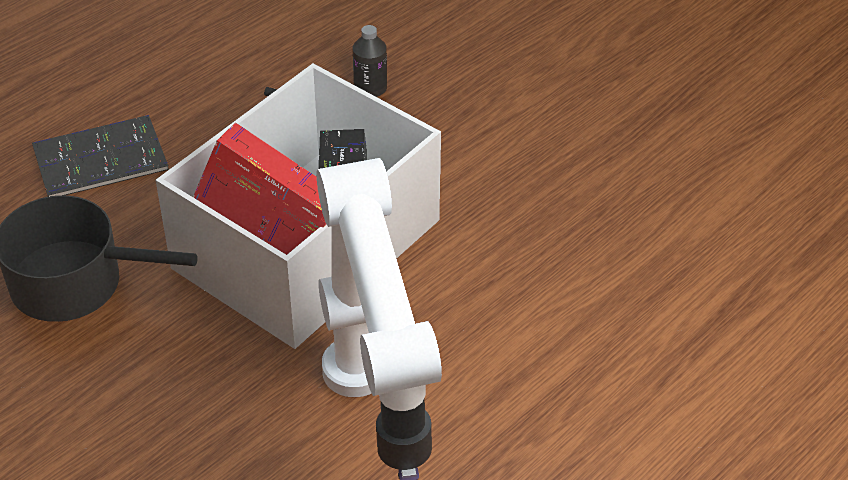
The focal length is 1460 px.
> What's the as-the-crow-flies distance from the pot at column 65, row 249 to the book at column 99, row 156? (in metres)
Between the pot at column 65, row 249 and the book at column 99, row 156, the distance is 0.24 meters.
> How far would I have to move to get from the bottle at column 370, row 62 to point column 661, row 7 in a straight line? (in metres)
The Euclidean distance from the bottle at column 370, row 62 to point column 661, row 7 measures 0.70 meters.
> How far away does point column 415, row 87 sit from the point where this was shot? (in metres)
The camera is separated from point column 415, row 87 by 2.98 meters.
> Camera distance of the pot at column 65, row 249? (in metres)
The pot at column 65, row 249 lies at roughly 2.65 meters from the camera.
> What's the depth of the bottle at column 370, row 62 in this frame? (in metres)
Looking through the camera, the bottle at column 370, row 62 is about 2.89 meters away.
> Depth estimate for the book at column 99, row 156, please. (in metres)
Looking through the camera, the book at column 99, row 156 is about 2.81 meters away.
> So how far away from us is point column 342, row 257 in this picture? (in metres)
The camera depth at point column 342, row 257 is 2.18 meters.
> What distance is the box at column 260, row 190 from the camera at? (in metres)
As far as I can tell, the box at column 260, row 190 is 2.40 meters from the camera.
